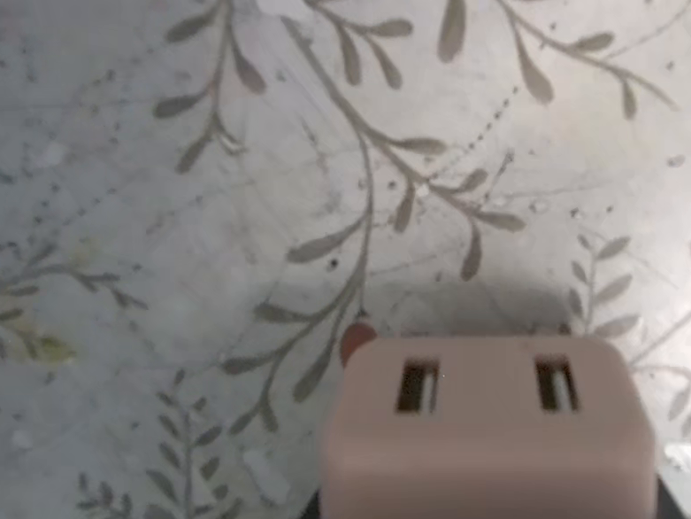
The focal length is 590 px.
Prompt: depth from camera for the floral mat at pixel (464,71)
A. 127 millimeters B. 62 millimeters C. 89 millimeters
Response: C.

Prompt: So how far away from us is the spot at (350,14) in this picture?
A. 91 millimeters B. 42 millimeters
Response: A.

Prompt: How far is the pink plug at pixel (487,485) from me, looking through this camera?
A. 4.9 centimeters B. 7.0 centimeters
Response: B.

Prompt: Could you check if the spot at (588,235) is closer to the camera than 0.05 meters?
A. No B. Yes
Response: A.

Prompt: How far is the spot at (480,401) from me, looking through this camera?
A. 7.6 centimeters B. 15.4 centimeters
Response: A.

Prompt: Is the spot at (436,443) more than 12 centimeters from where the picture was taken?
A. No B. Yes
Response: A.

